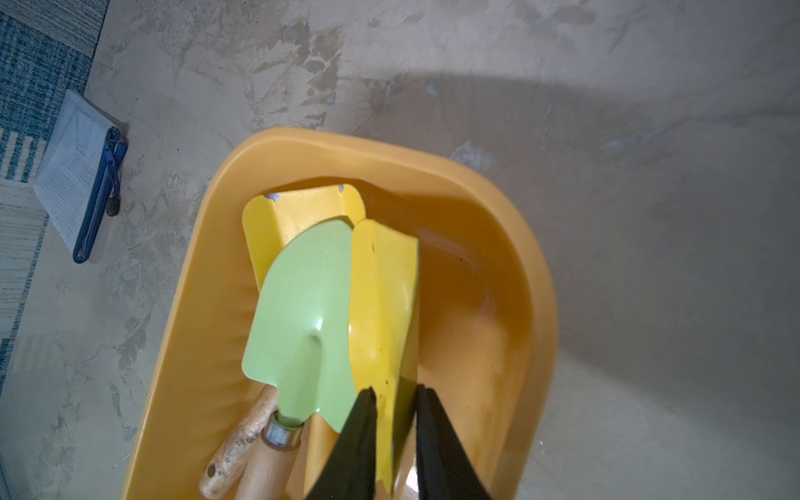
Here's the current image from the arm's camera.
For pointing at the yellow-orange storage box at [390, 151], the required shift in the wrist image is up.
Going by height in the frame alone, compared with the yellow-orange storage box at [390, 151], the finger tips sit lower.
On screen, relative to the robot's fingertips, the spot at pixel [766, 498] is lower.
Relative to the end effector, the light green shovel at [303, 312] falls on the left.
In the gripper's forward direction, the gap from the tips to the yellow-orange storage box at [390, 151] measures 4 centimetres.
